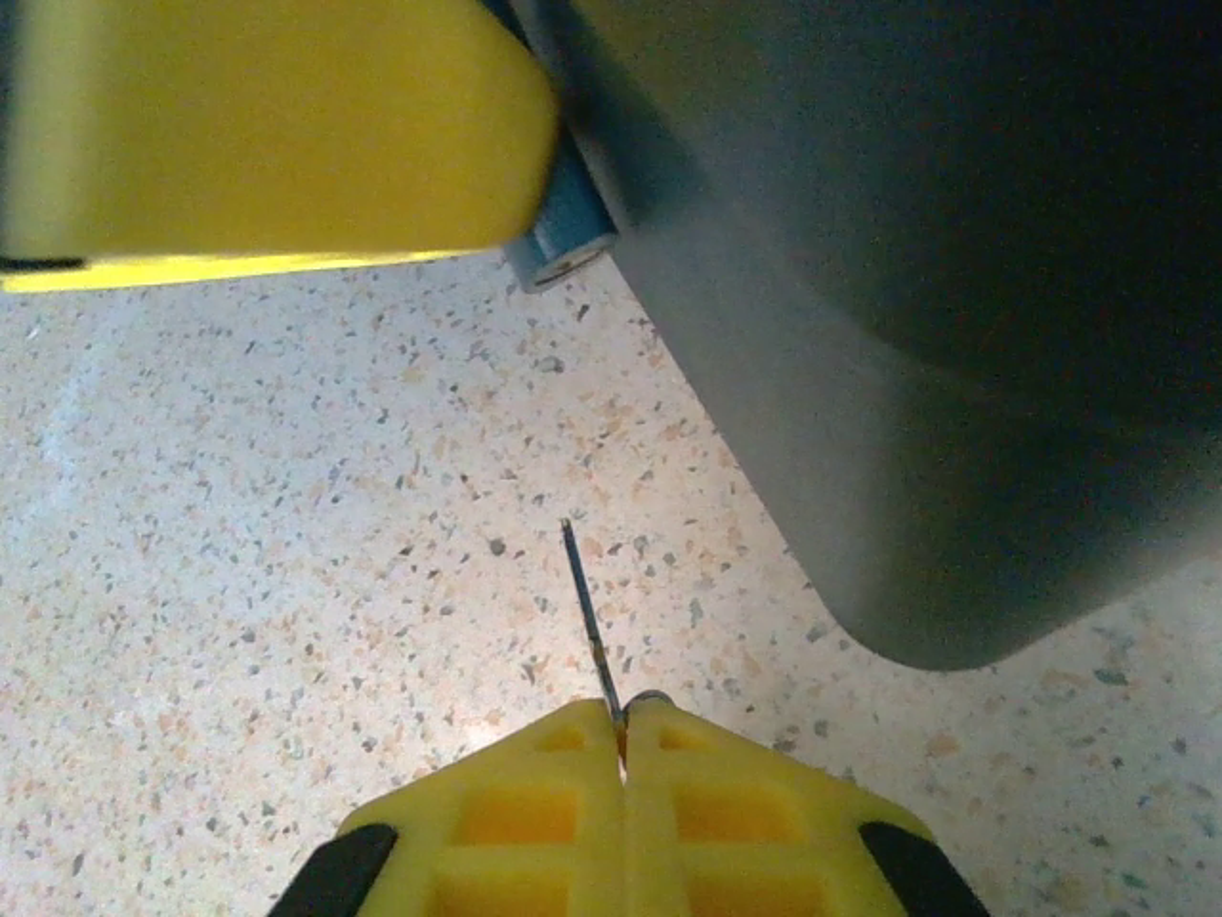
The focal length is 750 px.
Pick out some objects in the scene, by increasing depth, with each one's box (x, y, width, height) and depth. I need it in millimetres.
- yellow plastic object: [0, 0, 558, 260], 51 mm
- blue cylinder: [483, 0, 132, 292], 69 mm

